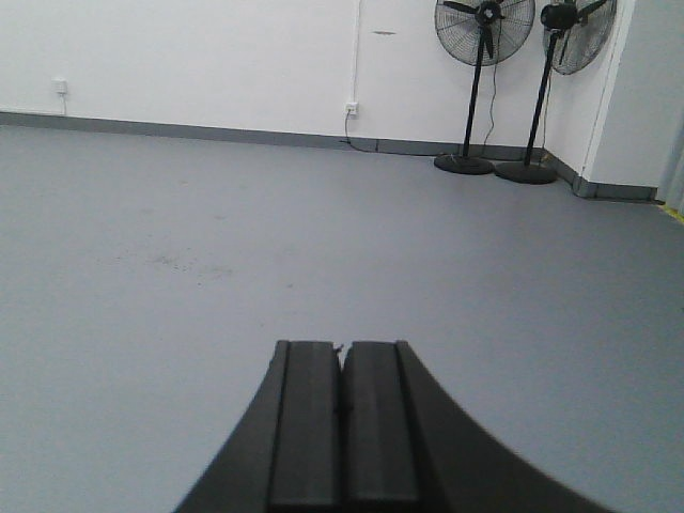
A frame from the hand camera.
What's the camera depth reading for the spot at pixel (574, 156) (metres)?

~3.18 m

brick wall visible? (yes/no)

no

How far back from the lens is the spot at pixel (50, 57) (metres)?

~3.66 m

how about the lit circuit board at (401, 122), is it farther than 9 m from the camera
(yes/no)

I don't see a lit circuit board.

